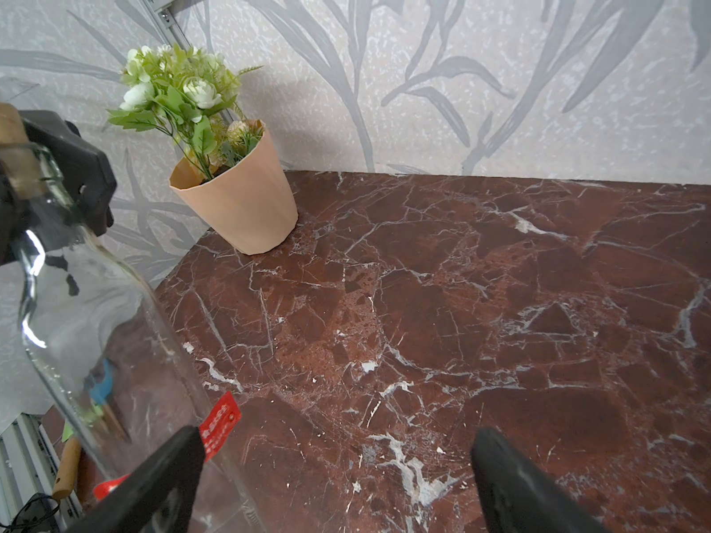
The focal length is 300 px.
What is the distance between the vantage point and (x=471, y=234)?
0.481 m

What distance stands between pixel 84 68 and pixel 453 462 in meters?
0.863

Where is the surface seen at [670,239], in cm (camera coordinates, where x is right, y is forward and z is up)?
(37.5, 38.7, 3.0)

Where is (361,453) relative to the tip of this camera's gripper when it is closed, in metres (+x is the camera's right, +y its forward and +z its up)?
(0.012, 0.246, -0.147)

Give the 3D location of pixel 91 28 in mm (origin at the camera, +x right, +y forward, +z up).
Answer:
(-513, 547, 432)

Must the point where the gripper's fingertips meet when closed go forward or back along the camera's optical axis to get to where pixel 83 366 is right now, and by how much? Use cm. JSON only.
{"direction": "forward", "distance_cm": 3.2}

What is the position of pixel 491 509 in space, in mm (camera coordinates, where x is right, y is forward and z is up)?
(38, 87, -64)

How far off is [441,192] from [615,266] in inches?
10.44

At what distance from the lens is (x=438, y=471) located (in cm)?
31.2

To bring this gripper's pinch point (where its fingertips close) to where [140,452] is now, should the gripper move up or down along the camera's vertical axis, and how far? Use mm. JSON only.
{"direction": "down", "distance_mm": 33}

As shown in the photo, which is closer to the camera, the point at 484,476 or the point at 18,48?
the point at 484,476

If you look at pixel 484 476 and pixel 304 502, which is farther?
pixel 304 502

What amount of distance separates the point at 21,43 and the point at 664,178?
1.034 metres

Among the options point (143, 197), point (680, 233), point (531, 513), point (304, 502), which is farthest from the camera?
point (143, 197)

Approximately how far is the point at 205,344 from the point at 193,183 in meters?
0.301

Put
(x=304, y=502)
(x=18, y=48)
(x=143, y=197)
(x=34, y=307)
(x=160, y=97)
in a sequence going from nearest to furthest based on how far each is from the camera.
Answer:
(x=34, y=307) → (x=304, y=502) → (x=160, y=97) → (x=18, y=48) → (x=143, y=197)

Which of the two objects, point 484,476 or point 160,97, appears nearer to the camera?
point 484,476

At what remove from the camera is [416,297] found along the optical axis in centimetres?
44.2

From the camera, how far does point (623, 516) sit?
0.261 meters

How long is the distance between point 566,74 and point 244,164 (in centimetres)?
46.8

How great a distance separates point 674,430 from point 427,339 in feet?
0.738

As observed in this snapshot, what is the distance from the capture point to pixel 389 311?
0.442 metres

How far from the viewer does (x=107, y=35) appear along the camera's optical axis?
0.567m

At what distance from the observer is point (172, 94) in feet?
1.415

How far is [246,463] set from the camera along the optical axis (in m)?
0.370

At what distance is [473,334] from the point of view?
0.386 metres

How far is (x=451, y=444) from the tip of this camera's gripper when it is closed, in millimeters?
280
